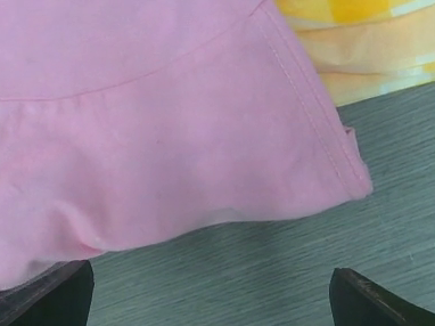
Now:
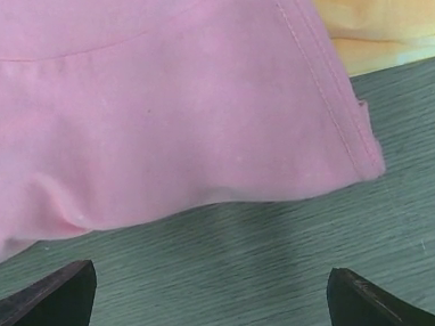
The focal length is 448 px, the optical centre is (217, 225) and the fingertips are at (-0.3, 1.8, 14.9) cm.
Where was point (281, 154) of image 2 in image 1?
[279, 177]
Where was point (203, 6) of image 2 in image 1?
[204, 48]
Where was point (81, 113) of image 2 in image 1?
[96, 145]
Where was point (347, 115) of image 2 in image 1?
[336, 141]
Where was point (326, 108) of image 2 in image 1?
[316, 136]
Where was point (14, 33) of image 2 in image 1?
[35, 76]
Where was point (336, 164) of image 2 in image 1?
[328, 185]
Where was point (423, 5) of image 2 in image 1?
[400, 42]
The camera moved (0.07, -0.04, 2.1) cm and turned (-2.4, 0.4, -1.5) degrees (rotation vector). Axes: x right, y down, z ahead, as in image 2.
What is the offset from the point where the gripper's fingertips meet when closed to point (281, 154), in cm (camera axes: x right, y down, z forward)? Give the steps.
Same point in image 1: (279, 177)
Lens distortion: small
Without the rotation = (279, 177) rotated by (2.4, -0.4, 1.5) degrees = (278, 160)
Shift in y = 160 - 154 = 6 px, too small to triangulate
Depth: about 19.8 cm
Right of the camera = (x - centre x) * depth / focal length = (281 - 217) * 19.8 / 448 = 2.8 cm
Down from the camera = (y - centre y) * depth / focal length = (154 - 225) * 19.8 / 448 = -3.1 cm
Offset = (right, down, depth) - fingertips = (2.8, -3.1, 19.8) - (-0.3, 1.8, 14.9) = (3.1, -4.9, 4.9) cm
Between the fingers? no
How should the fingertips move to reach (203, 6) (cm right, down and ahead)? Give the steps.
Same point in image 1: (204, 48)
Lens distortion: small
Without the rotation = (204, 48) rotated by (2.4, -0.4, 1.5) degrees = (206, 26)
Shift in y = 26 - 6 = 20 px
Pixels from centre = 26 - 225 = -199 px
Depth = (focal length * move down - pixels from centre * move ahead) / shift = (448 * (-0.04) - (-199) * 2.1) / 20 = (-17.92 - (-417.9)) / 20 = 399.98 / 20 = 20.0 cm
Right of the camera = (x - centre x) * depth / focal length = (203 - 217) * 20.0 / 448 = -0.6 cm
Down from the camera = (y - centre y) * depth / focal length = (6 - 225) * 20.0 / 448 = -9.8 cm
Offset = (right, down, depth) - fingertips = (-0.6, -9.8, 20.0) - (-0.3, 1.8, 14.9) = (-0.3, -11.6, 5.1) cm
Between the fingers? no
